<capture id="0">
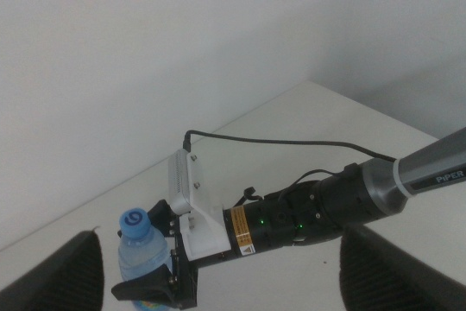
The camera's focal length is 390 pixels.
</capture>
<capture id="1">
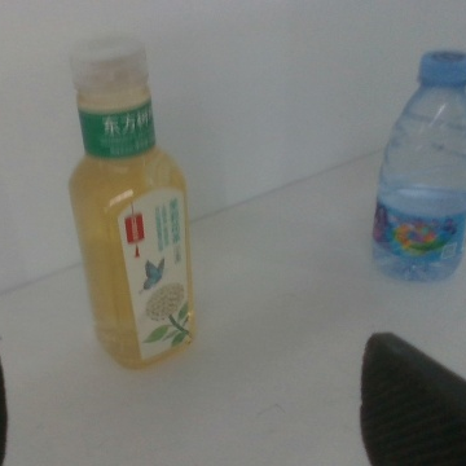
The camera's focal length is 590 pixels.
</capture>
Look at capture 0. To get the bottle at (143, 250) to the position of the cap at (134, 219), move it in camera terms 1.1 centimetres to the left, 3.2 centimetres up and 0.5 centimetres forward.
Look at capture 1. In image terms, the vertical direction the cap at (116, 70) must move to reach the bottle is down.
